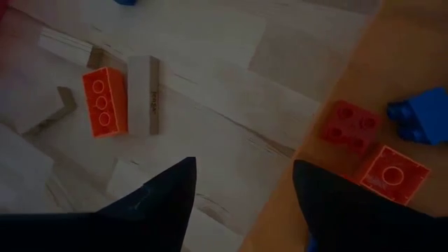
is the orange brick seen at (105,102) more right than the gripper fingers No
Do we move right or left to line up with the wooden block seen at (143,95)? Left
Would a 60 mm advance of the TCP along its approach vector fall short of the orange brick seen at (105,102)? Yes
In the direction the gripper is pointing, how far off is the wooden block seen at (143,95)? About 11.7 cm
